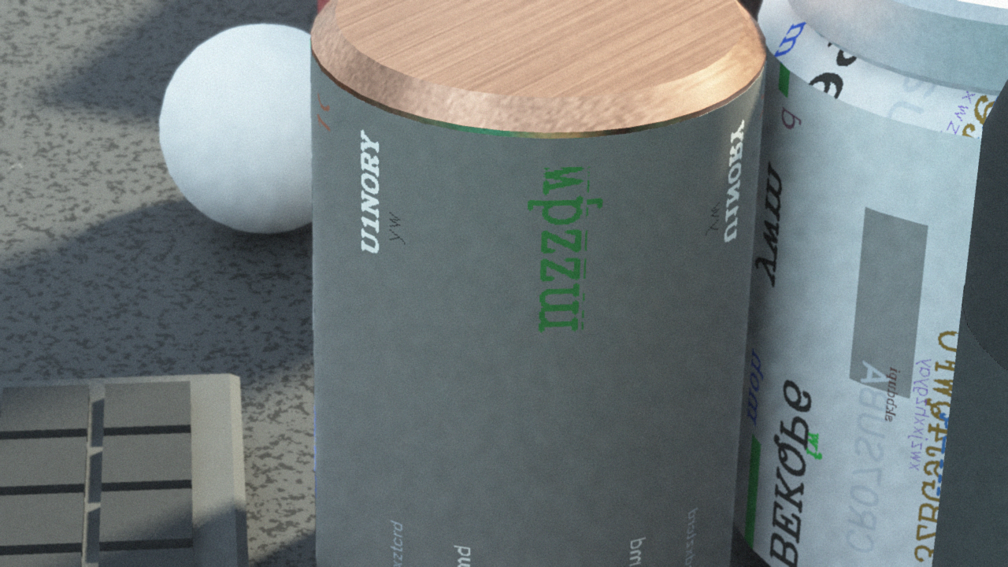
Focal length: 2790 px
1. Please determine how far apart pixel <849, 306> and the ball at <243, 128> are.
176 millimetres.
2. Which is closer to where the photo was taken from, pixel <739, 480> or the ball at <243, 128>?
Pixel <739, 480>.
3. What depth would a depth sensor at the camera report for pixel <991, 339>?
344 millimetres.
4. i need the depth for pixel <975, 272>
348 millimetres.
